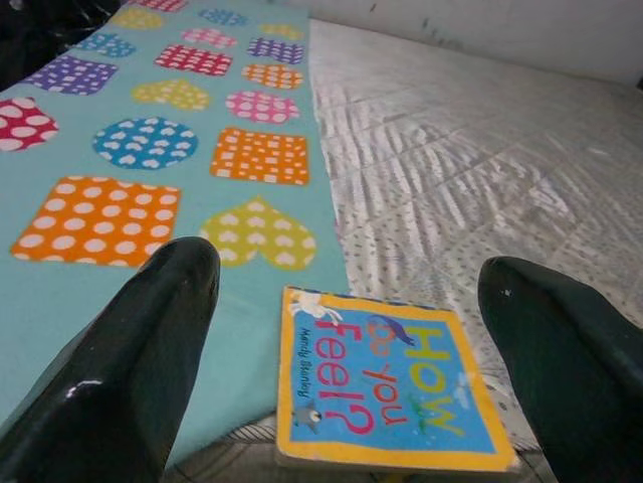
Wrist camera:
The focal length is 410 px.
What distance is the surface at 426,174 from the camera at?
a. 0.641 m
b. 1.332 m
a.
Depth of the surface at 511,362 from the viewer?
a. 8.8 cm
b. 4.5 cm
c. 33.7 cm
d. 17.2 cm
a.
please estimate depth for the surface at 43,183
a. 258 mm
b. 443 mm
b.
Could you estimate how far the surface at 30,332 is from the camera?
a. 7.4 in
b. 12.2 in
b.
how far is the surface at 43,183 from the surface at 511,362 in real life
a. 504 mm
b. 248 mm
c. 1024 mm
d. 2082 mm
a.
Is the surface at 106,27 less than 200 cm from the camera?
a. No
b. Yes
b.
